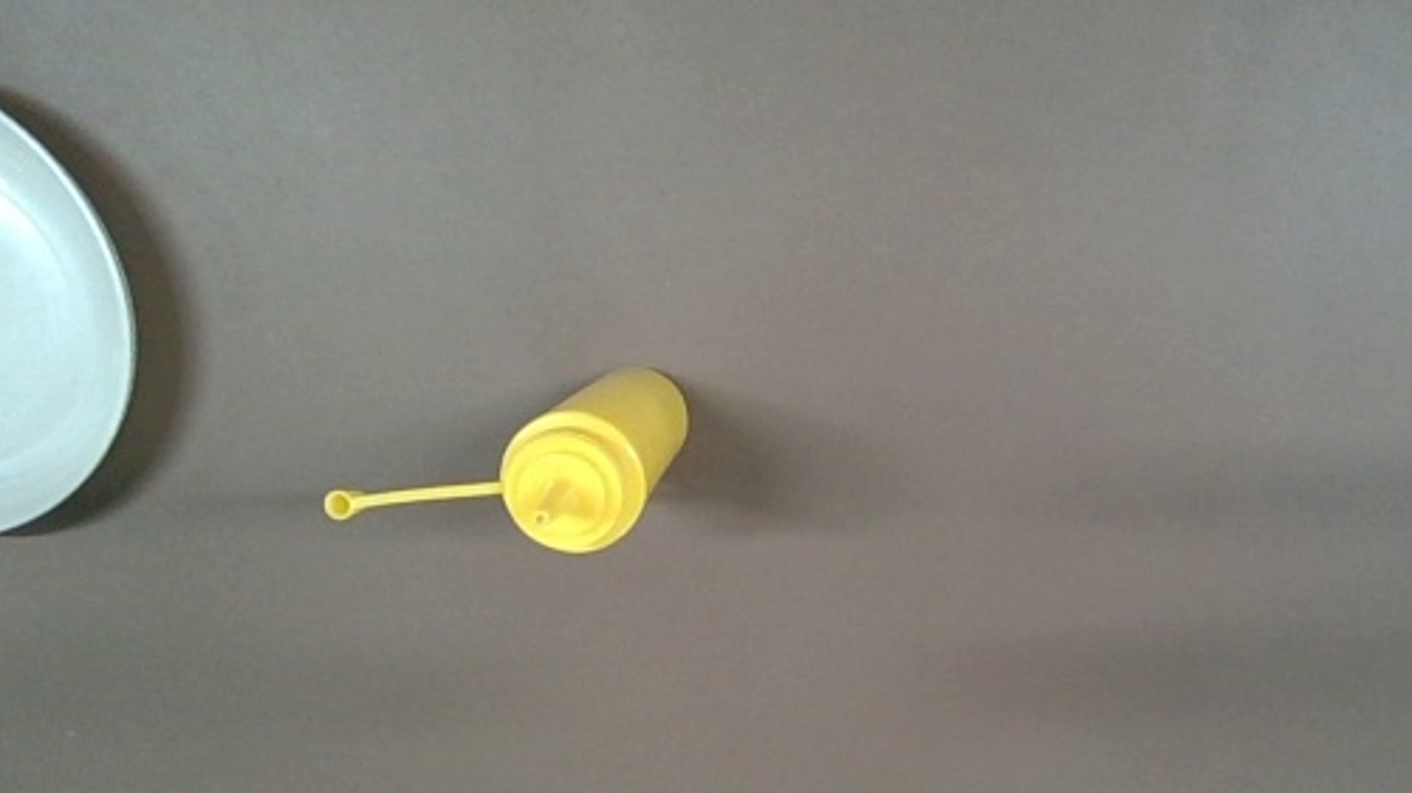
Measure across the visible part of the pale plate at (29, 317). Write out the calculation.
Real size ≈ 16.3 cm
Edge pixels: (31, 136), (31, 520)
Size in the image = 520 - 136 = 384 px
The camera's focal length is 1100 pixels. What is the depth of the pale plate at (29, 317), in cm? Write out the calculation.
Distance from the camera = focal length * real size / size in the image = 1100 * 16.3 / 384 = 46.7 cm
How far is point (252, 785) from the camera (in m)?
0.541
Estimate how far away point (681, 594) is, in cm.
51.4
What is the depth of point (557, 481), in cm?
34.8
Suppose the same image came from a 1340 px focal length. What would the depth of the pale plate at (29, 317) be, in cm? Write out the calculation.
Distance from the camera = focal length * real size / size in the image = 1340 * 16.3 / 384 = 56.9 cm
